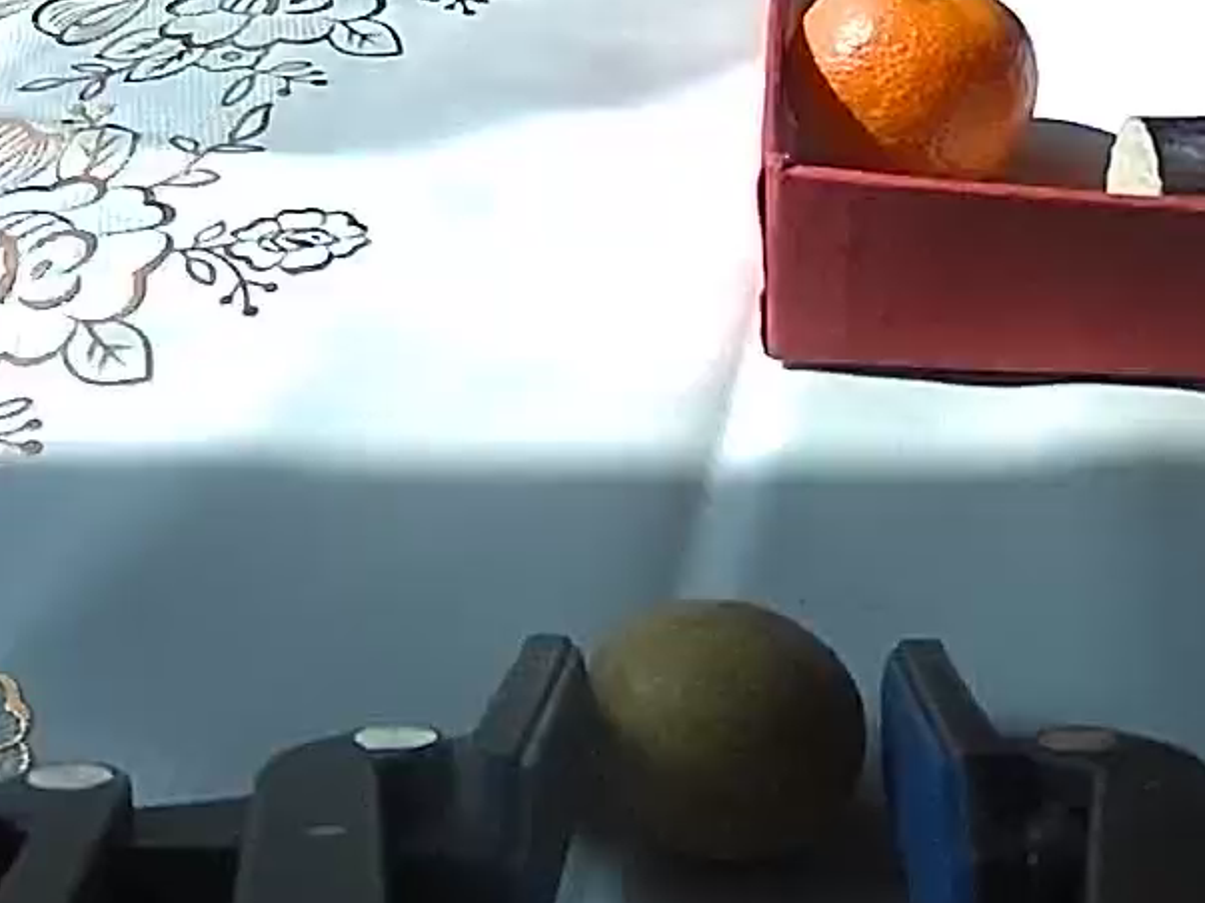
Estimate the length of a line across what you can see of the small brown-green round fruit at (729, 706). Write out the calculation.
True span ≈ 2.8 cm
Edge pixels: (707, 600), (762, 864)
Span in pixels = √((762 - 707)² + (864 - 600)²) = 270 px
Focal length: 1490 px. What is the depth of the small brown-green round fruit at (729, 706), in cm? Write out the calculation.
Depth = focal length · true span / span in pixels = 1490 · 2.8 / 270 = 15.5 cm
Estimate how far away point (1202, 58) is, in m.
0.313
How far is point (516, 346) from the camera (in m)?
0.230
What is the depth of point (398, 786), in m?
0.100
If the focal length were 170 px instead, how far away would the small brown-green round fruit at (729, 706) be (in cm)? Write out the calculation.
Depth = focal length · true span / span in pixels = 170 · 2.8 / 270 = 1.8 cm
